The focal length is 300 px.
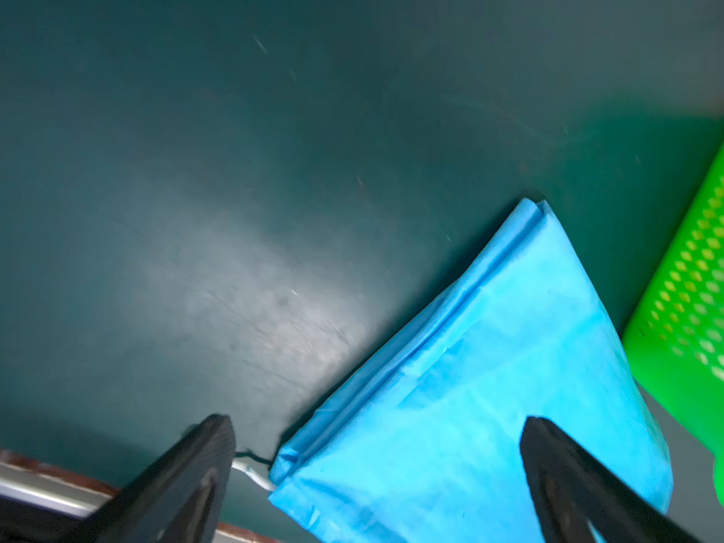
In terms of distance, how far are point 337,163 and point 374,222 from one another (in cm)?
3.6

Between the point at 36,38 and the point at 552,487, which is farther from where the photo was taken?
the point at 36,38

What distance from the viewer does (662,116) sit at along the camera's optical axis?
181mm

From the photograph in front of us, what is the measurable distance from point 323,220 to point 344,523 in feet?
0.602

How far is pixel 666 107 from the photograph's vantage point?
0.590ft

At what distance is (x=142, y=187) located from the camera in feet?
0.491

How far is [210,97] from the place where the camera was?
0.143 m

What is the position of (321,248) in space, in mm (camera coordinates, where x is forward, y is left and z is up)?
(171, 22, 12)

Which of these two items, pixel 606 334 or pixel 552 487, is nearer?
pixel 552 487

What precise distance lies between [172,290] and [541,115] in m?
0.225

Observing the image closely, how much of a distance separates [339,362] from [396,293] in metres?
0.054

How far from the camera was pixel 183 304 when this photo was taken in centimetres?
16.8

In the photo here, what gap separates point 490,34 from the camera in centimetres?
15.4

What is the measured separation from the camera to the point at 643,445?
0.234 meters

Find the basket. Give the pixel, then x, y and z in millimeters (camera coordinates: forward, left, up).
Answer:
(723, 282), at (176, -227, -6)

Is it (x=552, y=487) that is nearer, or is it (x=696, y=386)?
(x=552, y=487)

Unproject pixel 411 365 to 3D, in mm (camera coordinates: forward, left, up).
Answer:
(180, -30, -52)

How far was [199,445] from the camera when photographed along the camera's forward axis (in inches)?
3.30

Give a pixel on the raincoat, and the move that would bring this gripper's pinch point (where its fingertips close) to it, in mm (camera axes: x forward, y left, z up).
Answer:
[489,367], offset (100, -78, -10)
